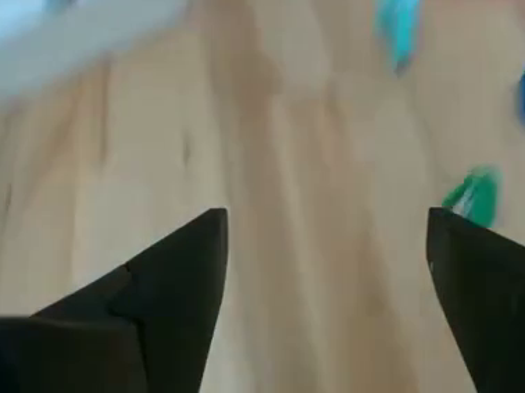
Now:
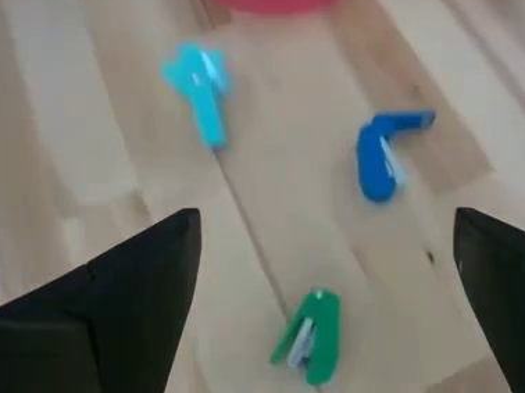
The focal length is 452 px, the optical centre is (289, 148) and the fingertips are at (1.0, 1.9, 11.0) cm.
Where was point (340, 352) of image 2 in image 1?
[496, 216]
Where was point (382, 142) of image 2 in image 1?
out of view
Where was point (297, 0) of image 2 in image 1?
out of view
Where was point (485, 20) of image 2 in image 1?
out of view
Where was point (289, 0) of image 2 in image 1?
out of view
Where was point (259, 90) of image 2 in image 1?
[439, 30]
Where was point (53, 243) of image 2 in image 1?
[263, 115]
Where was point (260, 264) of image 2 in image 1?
[426, 152]
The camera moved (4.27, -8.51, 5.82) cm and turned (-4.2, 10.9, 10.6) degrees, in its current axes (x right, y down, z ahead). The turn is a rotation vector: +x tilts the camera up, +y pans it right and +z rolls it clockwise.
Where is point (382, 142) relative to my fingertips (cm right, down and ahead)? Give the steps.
Match in image 1: out of view, so can't triangulate
Depth: about 23.1 cm
Right of the camera = (x - centre x) * depth / focal length = (382 - 289) * 23.1 / 452 = 4.8 cm
Down from the camera = (y - centre y) * depth / focal length = (142 - 148) * 23.1 / 452 = -0.3 cm
Offset = (right, down, depth) - fingertips = (4.8, -0.3, 23.1) - (1.0, 1.9, 11.0) = (3.8, -2.2, 12.1) cm
Between the fingers? no
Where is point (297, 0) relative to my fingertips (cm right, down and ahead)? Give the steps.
Match in image 1: out of view, so can't triangulate
Depth: about 27.4 cm
Right of the camera = (x - centre x) * depth / focal length = (297 - 289) * 27.4 / 452 = 0.5 cm
Down from the camera = (y - centre y) * depth / focal length = (0 - 148) * 27.4 / 452 = -9.0 cm
Offset = (right, down, depth) - fingertips = (0.5, -9.0, 27.4) - (1.0, 1.9, 11.0) = (-0.5, -10.9, 16.4) cm
Between the fingers? no
